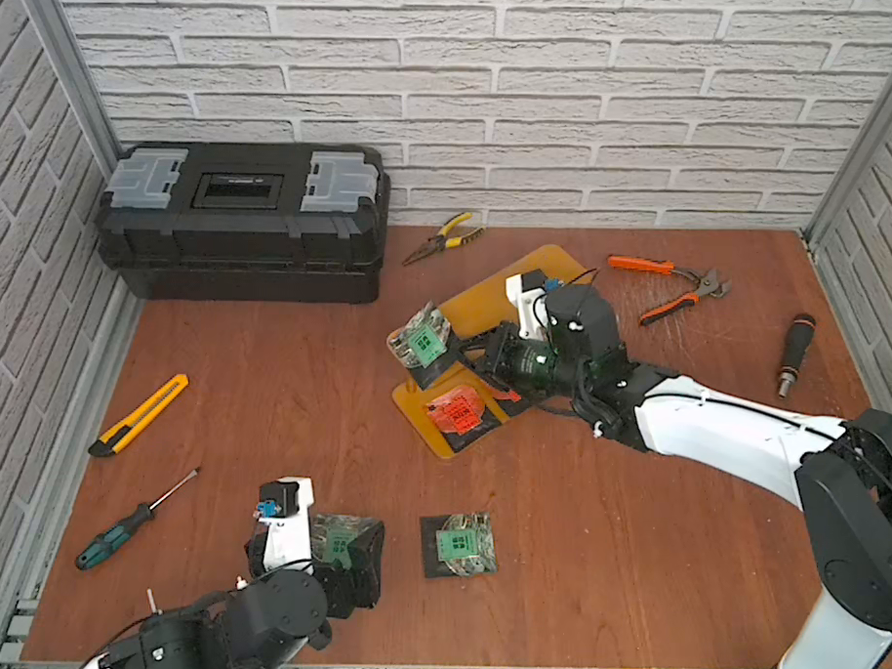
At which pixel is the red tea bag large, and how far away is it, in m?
(459, 413), 0.988 m
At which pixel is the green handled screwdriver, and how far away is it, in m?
(106, 541), 0.862 m
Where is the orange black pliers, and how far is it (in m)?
(710, 283), 1.145 m
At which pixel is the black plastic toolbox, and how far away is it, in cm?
(215, 226), 99.7 cm
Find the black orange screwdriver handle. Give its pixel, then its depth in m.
(801, 328), 1.080 m
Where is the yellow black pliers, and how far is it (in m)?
(439, 241), 1.203 m
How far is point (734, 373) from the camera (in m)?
1.057
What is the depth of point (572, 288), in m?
0.736
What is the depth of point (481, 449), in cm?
97.0
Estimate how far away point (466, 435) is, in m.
0.968
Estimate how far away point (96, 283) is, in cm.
112.5
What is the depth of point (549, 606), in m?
0.841
